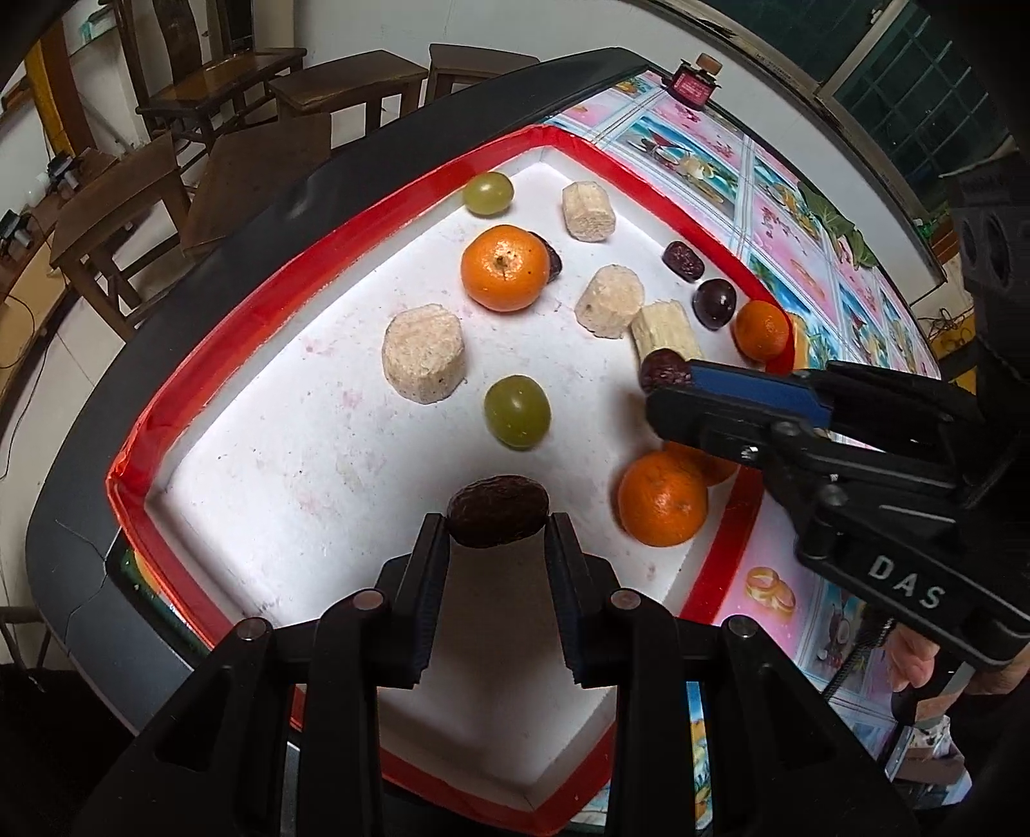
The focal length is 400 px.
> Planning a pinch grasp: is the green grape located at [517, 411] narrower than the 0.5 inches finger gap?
No
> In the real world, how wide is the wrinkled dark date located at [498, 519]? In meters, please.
Looks like 0.022 meters.
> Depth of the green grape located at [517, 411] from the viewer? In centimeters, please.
13.7 centimeters or so.
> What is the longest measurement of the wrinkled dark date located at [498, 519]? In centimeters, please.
It measures roughly 3.1 centimeters.
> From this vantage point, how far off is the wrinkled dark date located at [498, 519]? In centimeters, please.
It's 11.7 centimeters away.
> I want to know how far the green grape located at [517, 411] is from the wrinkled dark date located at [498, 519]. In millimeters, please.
I get 39 millimeters.
